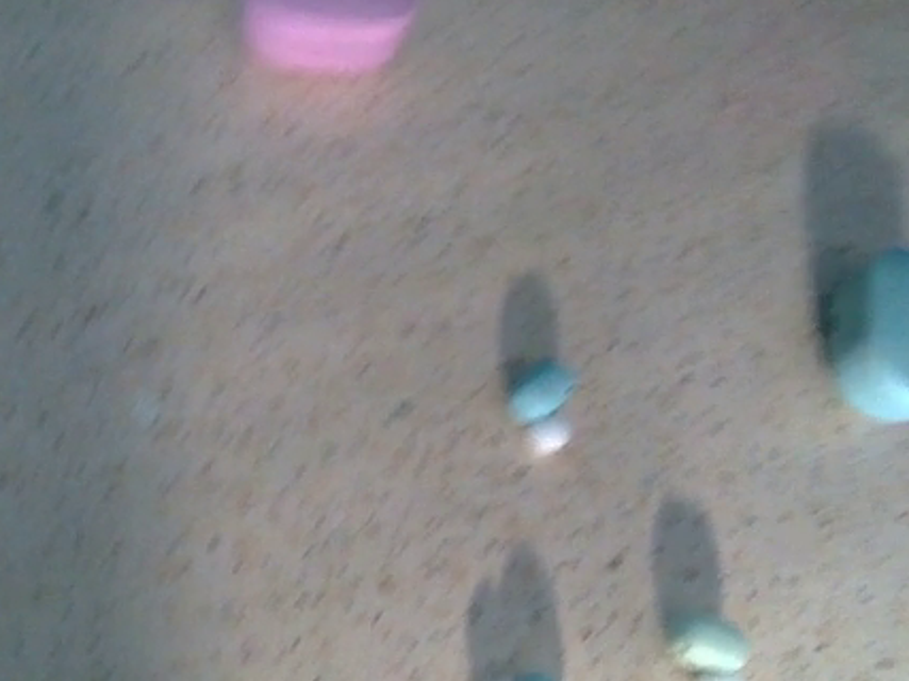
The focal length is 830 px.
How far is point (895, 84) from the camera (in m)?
0.35
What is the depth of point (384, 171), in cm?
27.0
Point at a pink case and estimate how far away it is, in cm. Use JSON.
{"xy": [322, 11], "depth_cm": 25.7}
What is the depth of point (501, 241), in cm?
27.0
